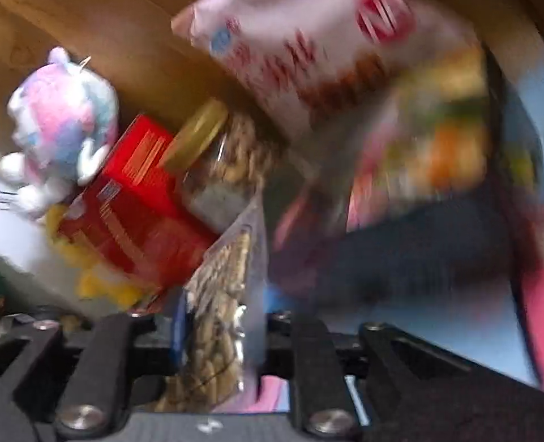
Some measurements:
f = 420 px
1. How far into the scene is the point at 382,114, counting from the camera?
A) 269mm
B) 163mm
A)
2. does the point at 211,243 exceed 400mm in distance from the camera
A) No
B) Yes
B)
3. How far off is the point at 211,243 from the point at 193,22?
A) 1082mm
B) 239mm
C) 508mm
B)
